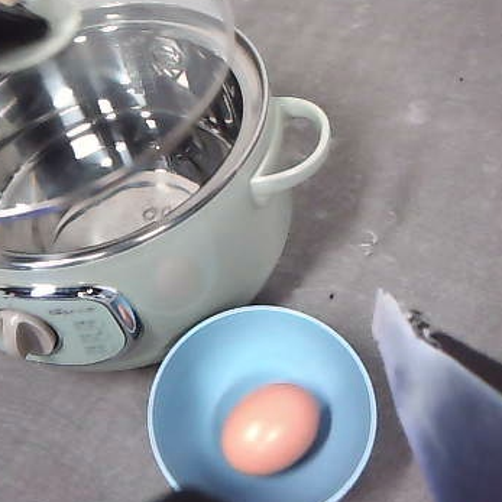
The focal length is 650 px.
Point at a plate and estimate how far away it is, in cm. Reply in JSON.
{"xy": [180, 394], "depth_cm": 38.1}
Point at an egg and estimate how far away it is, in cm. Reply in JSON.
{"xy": [269, 428], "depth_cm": 35.4}
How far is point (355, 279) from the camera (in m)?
0.447
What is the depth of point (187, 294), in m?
0.373
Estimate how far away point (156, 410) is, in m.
0.364
